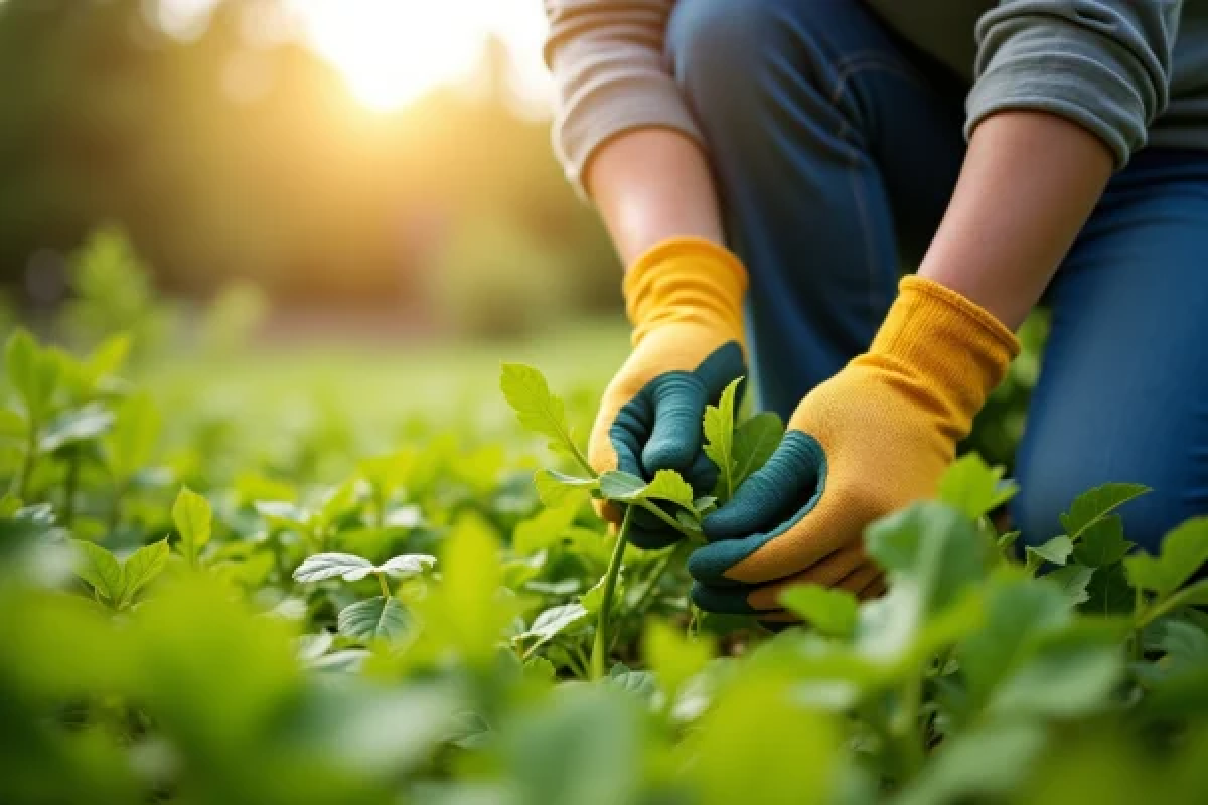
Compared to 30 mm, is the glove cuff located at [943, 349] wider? Yes.
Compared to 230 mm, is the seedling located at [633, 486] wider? No.
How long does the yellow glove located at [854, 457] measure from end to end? 229 mm.
